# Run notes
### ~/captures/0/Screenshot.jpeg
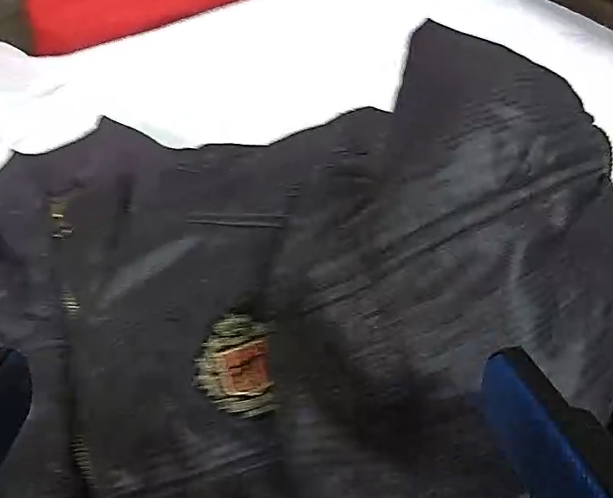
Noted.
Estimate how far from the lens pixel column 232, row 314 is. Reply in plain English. Seen from the camera, pixel column 232, row 314 lies at a depth of 0.270 m.
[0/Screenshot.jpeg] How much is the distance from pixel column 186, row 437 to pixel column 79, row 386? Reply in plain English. distance from pixel column 186, row 437 to pixel column 79, row 386 is roughly 0.066 m
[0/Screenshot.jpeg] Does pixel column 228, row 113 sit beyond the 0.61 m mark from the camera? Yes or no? no
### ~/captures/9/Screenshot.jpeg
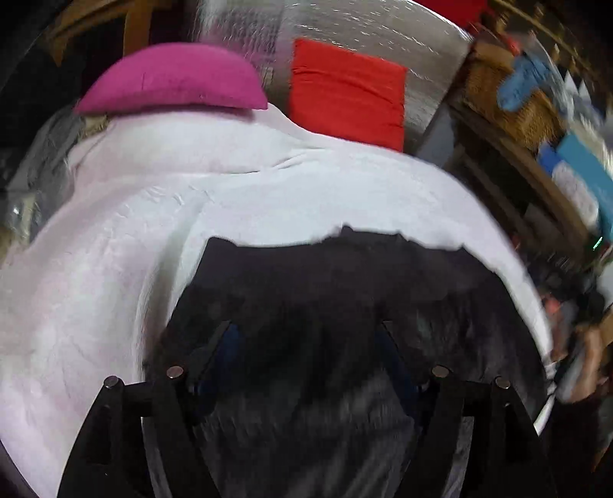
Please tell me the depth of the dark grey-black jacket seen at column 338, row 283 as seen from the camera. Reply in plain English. By my estimate, the dark grey-black jacket seen at column 338, row 283 is 0.222 m from the camera.
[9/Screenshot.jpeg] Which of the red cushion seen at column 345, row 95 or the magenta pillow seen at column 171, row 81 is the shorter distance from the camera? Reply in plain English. Checking the red cushion seen at column 345, row 95 against the magenta pillow seen at column 171, row 81, the one with less depth is the magenta pillow.
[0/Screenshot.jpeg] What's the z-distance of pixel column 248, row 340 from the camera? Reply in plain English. Pixel column 248, row 340 appears at a camera distance of 0.259 m.
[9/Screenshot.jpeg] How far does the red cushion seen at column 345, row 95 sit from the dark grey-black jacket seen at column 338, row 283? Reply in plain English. The direct distance between the dark grey-black jacket seen at column 338, row 283 and the red cushion seen at column 345, row 95 works out to 0.628 m.
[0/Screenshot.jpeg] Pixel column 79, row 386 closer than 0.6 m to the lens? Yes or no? yes
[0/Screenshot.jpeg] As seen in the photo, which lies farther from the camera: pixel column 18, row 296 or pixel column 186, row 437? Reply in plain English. Measured from the camera, the farther of pixel column 18, row 296 and pixel column 186, row 437 is pixel column 18, row 296.
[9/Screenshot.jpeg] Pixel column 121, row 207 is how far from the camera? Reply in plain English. The camera is separated from pixel column 121, row 207 by 0.277 m.
